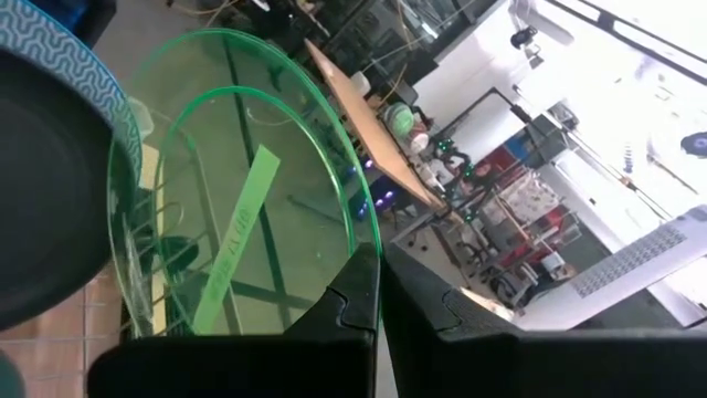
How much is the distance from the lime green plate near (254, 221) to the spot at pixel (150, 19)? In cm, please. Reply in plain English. About 332 cm.
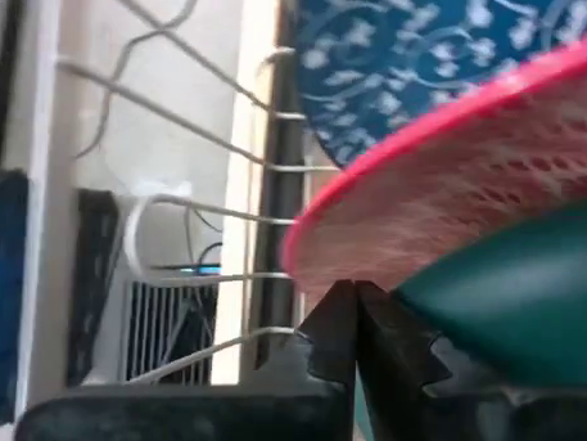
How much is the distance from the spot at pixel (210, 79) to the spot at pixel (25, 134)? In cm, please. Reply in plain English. About 57 cm.
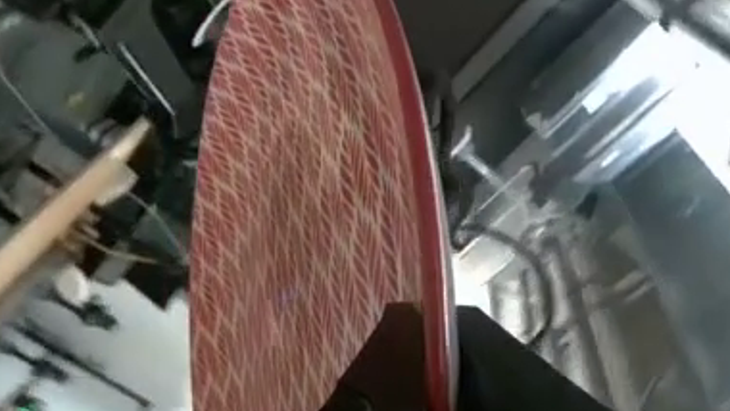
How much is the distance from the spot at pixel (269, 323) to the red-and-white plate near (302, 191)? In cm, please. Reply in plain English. About 4 cm.
